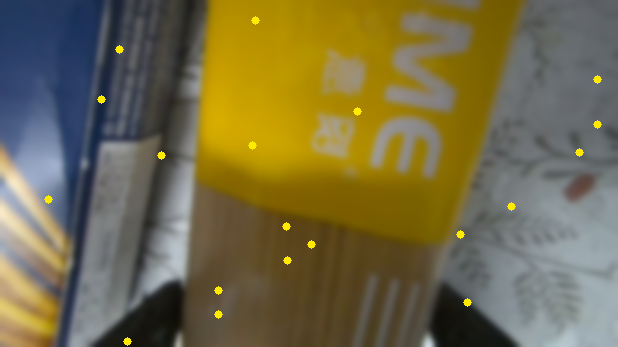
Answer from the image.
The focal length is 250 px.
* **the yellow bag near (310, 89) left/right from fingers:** Right by 2 mm
